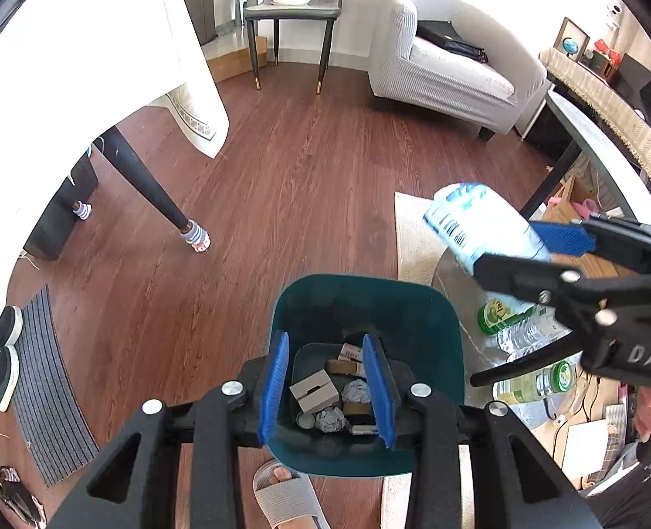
**What's the spatial distance between pixel (519,149) and pixel (533,398)?
1) 69.9 centimeters
2) 144.2 centimeters
3) 100.4 centimeters
4) 207.2 centimeters**
2)

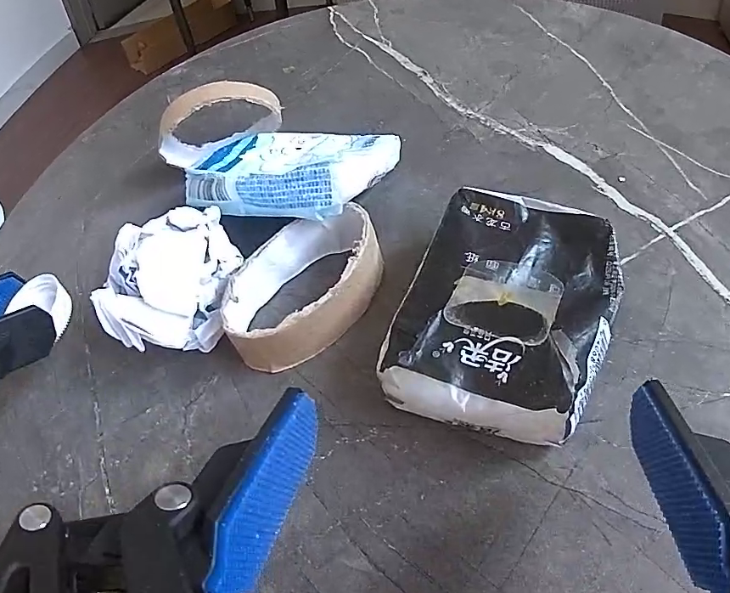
**What's the spatial distance between pixel (558,29) and pixel (306,340)?
1) 14.7 centimeters
2) 40.2 centimeters
3) 8.9 centimeters
4) 24.3 centimeters**
4)

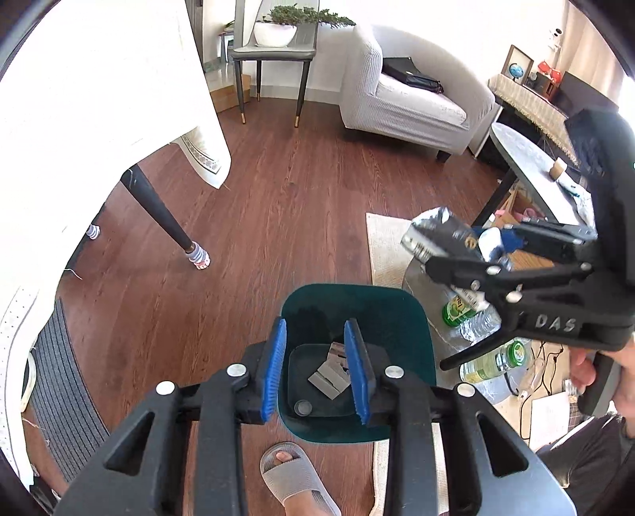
**What's the spatial distance between pixel (216,391) and pixel (192,379)?
1) 54.8 centimeters
2) 37.8 centimeters
3) 26.0 centimeters**
1)

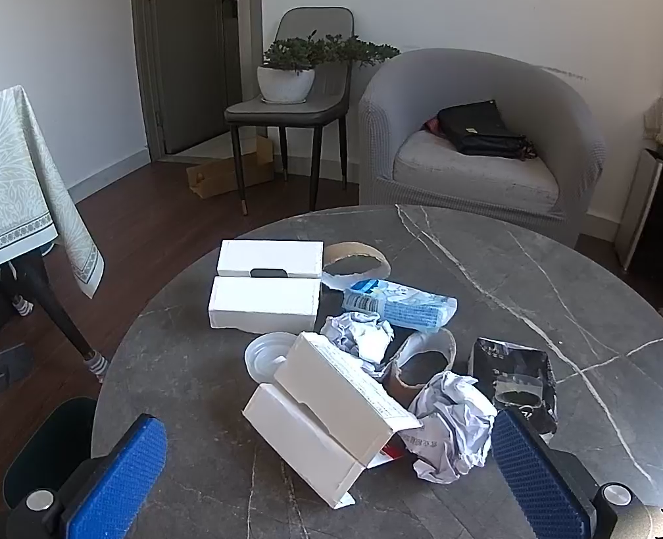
**What's the spatial distance between pixel (250,85) and pixel (457,361)?
1) 302.4 centimeters
2) 153.2 centimeters**
1)

